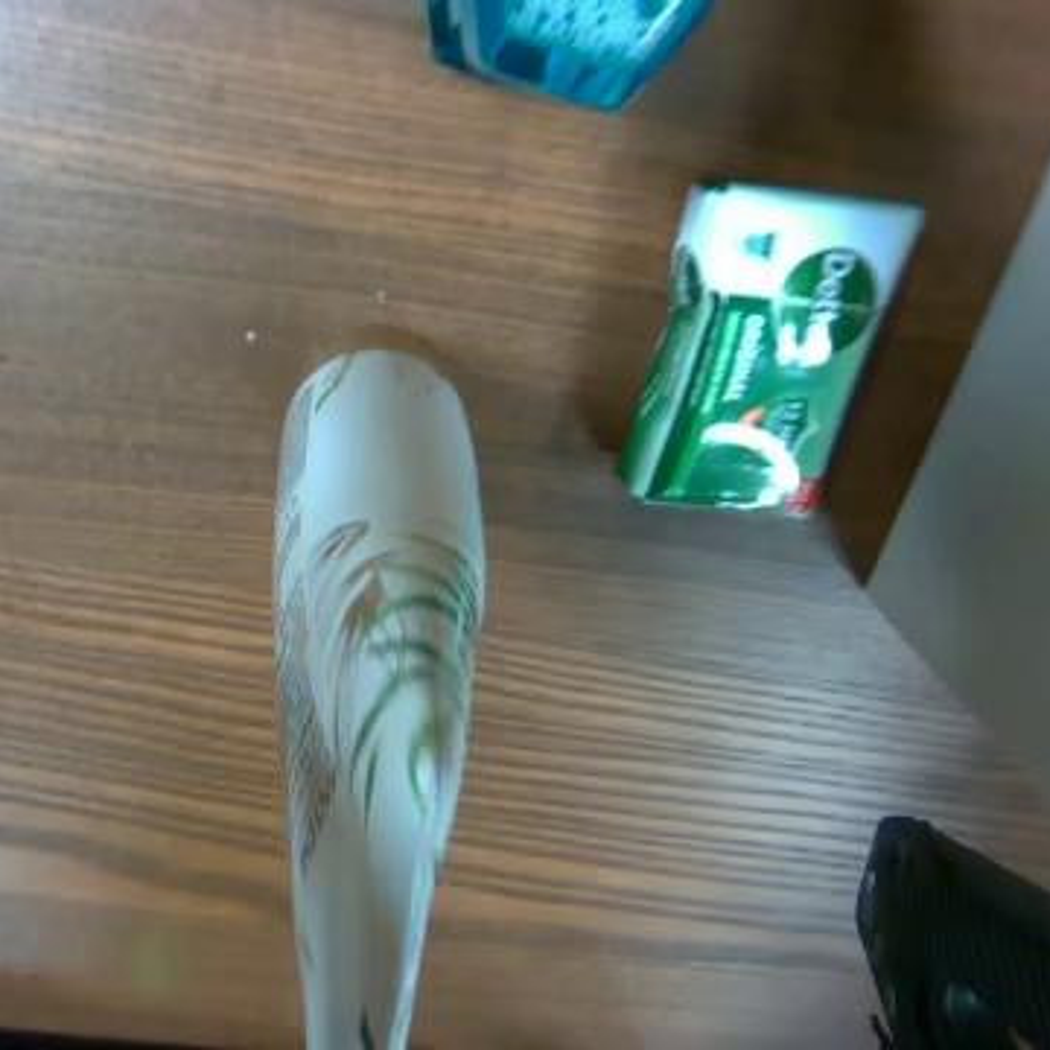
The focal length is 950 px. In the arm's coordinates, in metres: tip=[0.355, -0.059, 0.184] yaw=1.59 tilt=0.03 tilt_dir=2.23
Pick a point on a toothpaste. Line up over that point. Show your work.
Toothpaste: pixel (374, 494)
Spot straight below the gripper: (401, 740)
Gap right in the image ~ -0.004 m
Gap up in the image ~ 0.012 m
Image right, in the arm's axes = (cos(yaw), sin(yaw)) = (cos(1.59), sin(1.59)) = (-0.019, 1.000)
Image up, in the arm's axes = (-sin(yaw), cos(yaw)) = (-1.000, -0.019)
Move = gap right * image right + gap up * image up = -0.004 * (-0.019, 1.000) + 0.012 * (-1.000, -0.019) = (-0.012, -0.004) m
Target = tip + move = (0.355, -0.059) + (-0.012, -0.004) = (0.343, -0.063) m
Length of the move = sqrt((-0.012)**2 + (-0.004)**2) = 0.013 m
Already lined up (within 0.02 m)? 0.013 < 0.02, so yes
